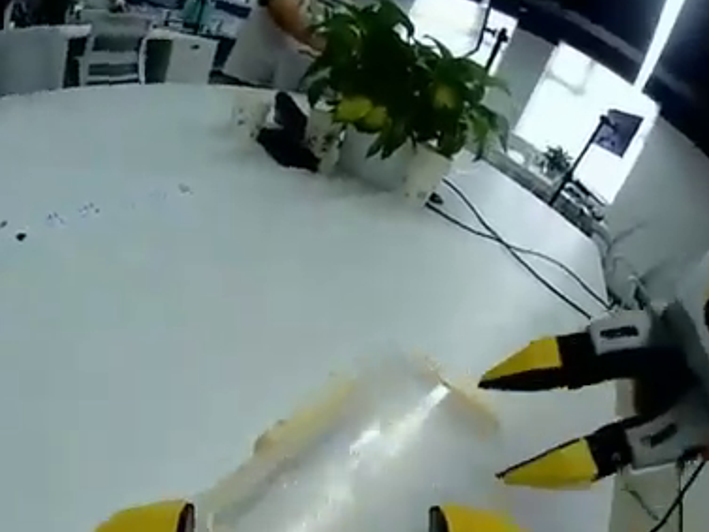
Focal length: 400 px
Is the point at (196, 14) or the point at (313, 500) the nearer one? Answer in a sentence.
=> Looking at the point at (196, 14) and the point at (313, 500), the camera sits closer to the point at (313, 500).
Of the point at (529, 138) and the point at (610, 514), which sits deeper in the scene? Answer in a sentence.
=> Ranking the point at (529, 138) and the point at (610, 514) by depth, the farther comes out as the point at (529, 138).
The point at (262, 525) is how far from the camera? Answer in a sentence.
=> The depth of the point at (262, 525) is 17.9 cm.
Estimate the camera's range to the point at (4, 230). Answer in a sentence.
=> As far as I can tell, the point at (4, 230) is 26.7 cm from the camera.
Please tell me the depth of the point at (262, 115) as seen from the camera. Answer in a sentence.
=> The z-distance from the camera to the point at (262, 115) is 65.9 cm.
Can you measure the point at (313, 500) to the point at (4, 230)? Answer in a sentence.
=> The point at (4, 230) lies at a distance from the point at (313, 500) of about 36.1 cm.
So how far is the point at (196, 14) from the point at (262, 525)? Answer in a sentence.
=> A string stretched from the point at (196, 14) to the point at (262, 525) would measure 468.4 cm.
